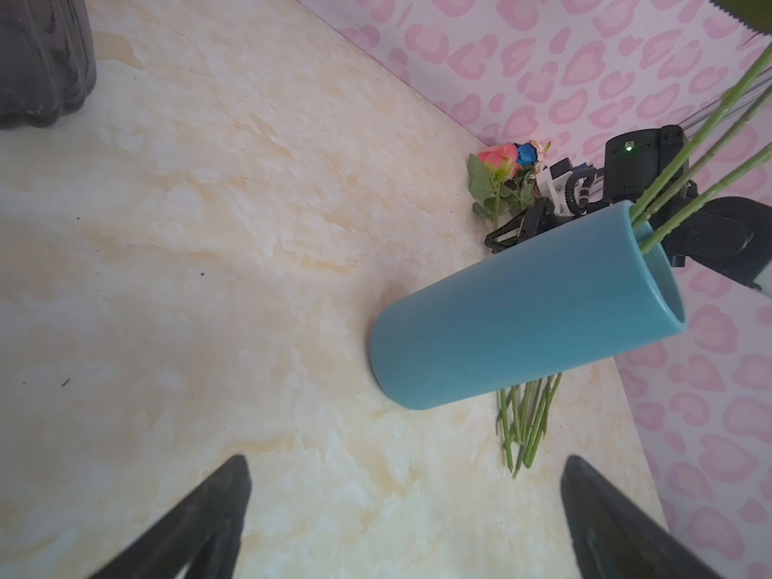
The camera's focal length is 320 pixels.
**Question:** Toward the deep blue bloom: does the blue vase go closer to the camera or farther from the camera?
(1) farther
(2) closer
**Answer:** (1)

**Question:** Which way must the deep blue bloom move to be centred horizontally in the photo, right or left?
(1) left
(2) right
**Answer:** (1)

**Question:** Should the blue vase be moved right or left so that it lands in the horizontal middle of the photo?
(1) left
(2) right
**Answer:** (1)

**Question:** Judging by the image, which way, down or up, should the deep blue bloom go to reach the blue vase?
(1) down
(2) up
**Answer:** (1)

